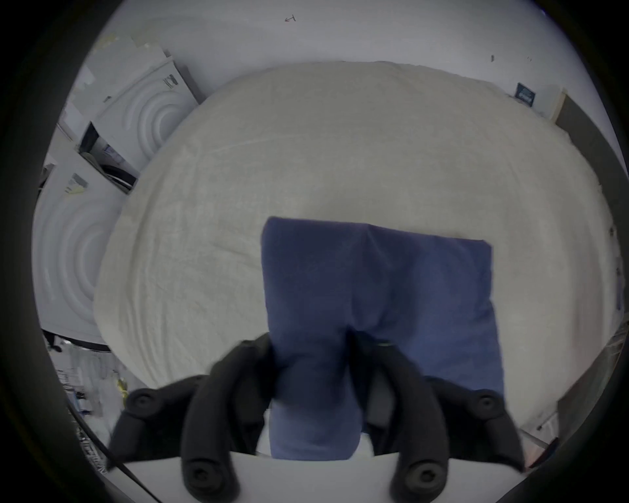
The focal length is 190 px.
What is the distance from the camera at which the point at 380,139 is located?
0.837 feet

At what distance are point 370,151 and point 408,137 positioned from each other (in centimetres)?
8.4

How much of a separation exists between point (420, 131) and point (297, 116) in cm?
24.2

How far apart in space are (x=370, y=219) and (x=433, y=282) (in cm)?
10.1

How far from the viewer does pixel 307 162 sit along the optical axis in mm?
260

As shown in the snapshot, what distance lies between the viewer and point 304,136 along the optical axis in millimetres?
286

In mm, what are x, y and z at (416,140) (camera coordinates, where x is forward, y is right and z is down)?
(244, 169, -186)

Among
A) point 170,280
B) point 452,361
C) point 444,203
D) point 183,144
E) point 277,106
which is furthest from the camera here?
point 183,144

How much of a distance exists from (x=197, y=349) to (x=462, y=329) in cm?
31.4

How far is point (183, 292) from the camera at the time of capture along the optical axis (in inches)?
8.78

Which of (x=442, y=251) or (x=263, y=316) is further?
(x=263, y=316)

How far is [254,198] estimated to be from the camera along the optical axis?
255mm

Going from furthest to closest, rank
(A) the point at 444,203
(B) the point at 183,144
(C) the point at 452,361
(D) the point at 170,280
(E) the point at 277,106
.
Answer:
(B) the point at 183,144 → (E) the point at 277,106 → (D) the point at 170,280 → (A) the point at 444,203 → (C) the point at 452,361

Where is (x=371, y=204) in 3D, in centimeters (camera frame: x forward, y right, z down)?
(21.9, 7.0, -5.9)

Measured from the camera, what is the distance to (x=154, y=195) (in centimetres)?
33.0

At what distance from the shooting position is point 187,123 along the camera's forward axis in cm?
47.2

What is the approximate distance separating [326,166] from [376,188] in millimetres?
80

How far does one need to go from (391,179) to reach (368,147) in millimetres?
74

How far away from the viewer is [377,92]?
1.057ft

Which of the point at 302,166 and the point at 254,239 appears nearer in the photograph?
the point at 254,239

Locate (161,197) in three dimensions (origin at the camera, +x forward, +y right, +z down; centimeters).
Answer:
(31.6, -34.8, -12.5)

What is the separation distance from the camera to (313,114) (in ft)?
1.025

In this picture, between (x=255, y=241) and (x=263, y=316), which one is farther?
(x=255, y=241)
